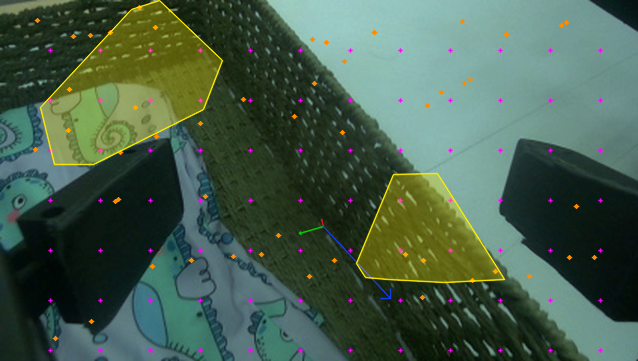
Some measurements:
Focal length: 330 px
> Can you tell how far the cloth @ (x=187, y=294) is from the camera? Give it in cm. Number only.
18.4
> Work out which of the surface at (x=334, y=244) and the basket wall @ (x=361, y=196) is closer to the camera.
basket wall @ (x=361, y=196)
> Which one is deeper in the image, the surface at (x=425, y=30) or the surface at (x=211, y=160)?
surface at (x=425, y=30)
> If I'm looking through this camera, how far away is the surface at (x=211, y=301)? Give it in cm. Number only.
18.3
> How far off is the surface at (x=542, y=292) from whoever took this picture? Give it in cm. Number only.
25.4
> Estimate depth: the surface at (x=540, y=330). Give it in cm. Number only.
11.8
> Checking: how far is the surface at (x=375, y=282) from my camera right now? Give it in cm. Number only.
21.5
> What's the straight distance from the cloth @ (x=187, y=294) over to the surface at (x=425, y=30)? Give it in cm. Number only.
40.2
